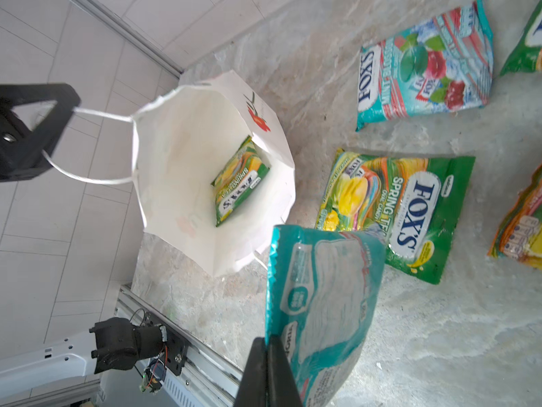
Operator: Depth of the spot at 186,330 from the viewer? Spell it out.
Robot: Four hundred ninety-seven millimetres.
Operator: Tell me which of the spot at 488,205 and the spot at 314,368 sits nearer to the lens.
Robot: The spot at 314,368.
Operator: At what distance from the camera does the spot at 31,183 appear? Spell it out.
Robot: Five hundred eighty-one millimetres.
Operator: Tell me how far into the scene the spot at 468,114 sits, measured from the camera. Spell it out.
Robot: Two hundred eighty-five millimetres.
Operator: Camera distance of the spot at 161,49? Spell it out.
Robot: Seven hundred eighty-four millimetres.
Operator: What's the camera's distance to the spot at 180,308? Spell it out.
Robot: Five hundred twenty-eight millimetres.
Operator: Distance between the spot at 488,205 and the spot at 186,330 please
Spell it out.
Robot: Five hundred sixty-one millimetres.
